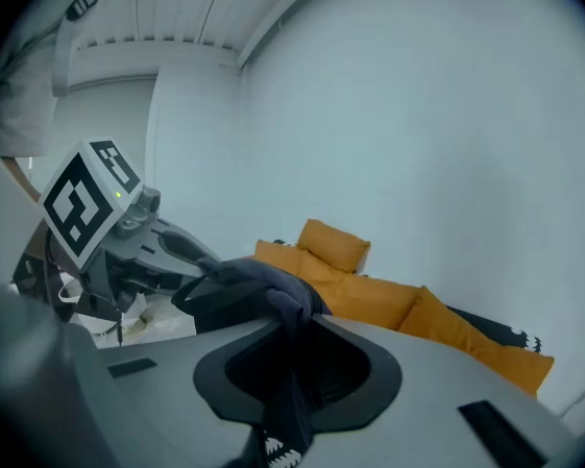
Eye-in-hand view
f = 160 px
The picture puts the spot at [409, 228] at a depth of 48.1 centimeters.
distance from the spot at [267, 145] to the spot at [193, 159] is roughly 79.9 centimeters
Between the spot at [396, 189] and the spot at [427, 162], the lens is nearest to the spot at [427, 162].
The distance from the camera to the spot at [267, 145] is 111.3 centimeters.
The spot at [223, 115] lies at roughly 138.4 centimeters from the camera.
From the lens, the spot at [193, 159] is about 133.8 centimeters away.
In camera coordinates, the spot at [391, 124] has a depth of 45.6 centimeters.
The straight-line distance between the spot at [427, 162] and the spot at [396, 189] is 14.4 centimeters.
